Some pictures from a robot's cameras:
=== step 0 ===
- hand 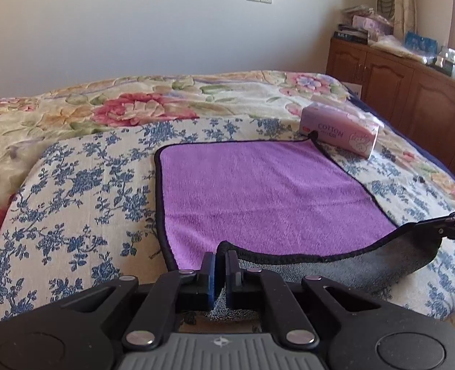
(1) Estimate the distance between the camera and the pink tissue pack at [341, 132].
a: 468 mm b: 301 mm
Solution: a
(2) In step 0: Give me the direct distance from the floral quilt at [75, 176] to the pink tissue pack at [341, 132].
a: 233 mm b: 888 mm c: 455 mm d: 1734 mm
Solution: c
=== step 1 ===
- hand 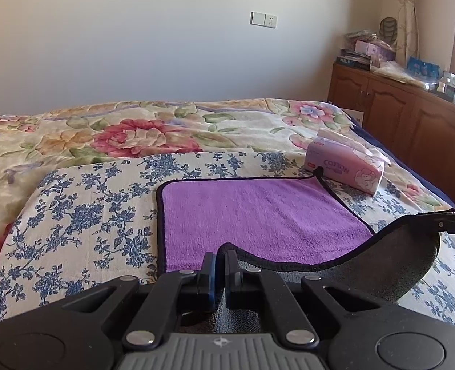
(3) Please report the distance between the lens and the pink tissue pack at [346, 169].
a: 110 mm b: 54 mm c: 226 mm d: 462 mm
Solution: d
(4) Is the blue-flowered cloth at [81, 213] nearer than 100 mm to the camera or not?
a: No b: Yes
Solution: a
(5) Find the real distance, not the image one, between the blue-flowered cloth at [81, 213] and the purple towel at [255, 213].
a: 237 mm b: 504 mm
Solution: a
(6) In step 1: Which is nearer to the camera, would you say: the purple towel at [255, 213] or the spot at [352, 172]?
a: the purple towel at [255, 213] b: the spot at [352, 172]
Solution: a
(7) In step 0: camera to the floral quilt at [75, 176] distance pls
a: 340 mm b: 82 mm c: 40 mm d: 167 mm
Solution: a
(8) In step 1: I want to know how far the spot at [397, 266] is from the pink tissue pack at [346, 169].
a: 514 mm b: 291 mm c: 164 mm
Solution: b
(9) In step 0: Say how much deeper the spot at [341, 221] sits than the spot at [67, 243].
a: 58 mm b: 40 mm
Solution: a
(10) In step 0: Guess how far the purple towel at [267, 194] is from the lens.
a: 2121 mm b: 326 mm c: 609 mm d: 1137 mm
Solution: b
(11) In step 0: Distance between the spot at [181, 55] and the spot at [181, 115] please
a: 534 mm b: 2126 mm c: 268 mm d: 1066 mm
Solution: d
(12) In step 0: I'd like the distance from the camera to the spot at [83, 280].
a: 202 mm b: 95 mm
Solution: a
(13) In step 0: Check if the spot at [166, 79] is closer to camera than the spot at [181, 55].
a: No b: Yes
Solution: b
